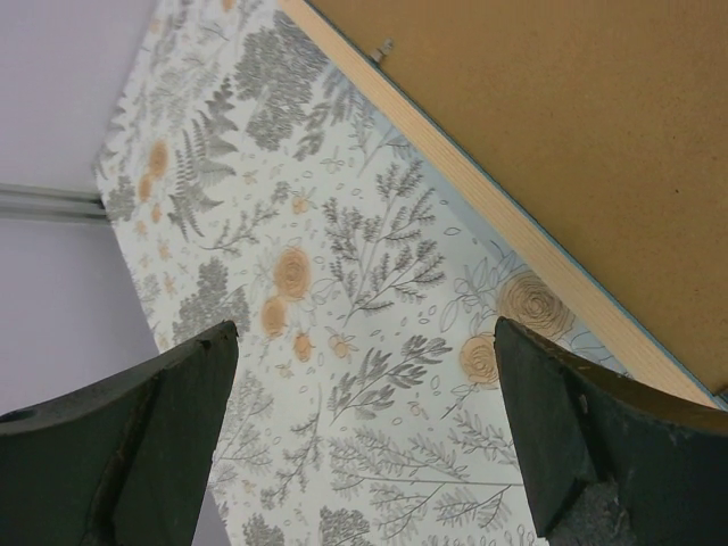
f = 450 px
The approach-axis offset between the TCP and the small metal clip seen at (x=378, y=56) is 19.1 cm.
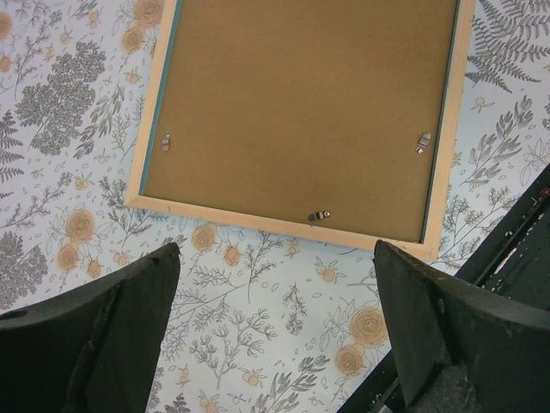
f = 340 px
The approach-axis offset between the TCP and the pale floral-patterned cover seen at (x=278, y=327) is 5.4 cm.
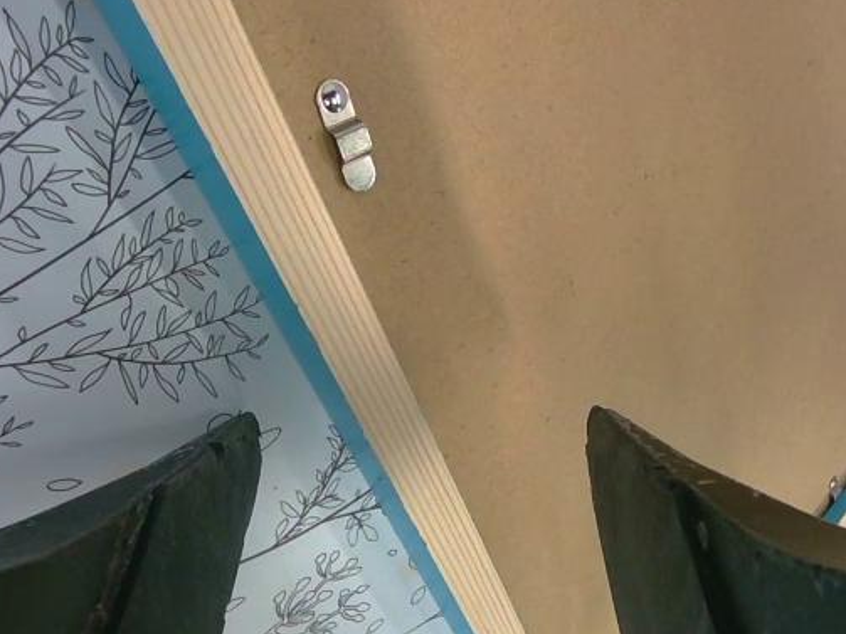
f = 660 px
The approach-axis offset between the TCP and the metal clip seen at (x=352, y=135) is 3.7 cm.
